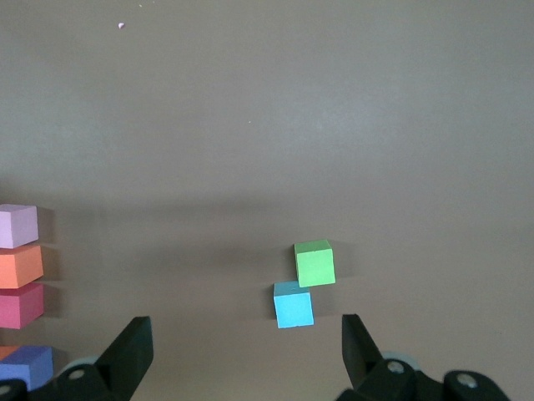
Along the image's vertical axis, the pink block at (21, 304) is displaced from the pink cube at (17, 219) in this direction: down.
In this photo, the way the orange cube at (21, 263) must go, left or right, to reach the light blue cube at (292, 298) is right.
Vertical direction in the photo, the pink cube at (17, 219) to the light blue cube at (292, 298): down.
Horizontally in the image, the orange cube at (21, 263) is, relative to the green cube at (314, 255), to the left.
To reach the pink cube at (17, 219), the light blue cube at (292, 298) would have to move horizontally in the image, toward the left.
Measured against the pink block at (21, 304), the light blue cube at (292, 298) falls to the right in the image.
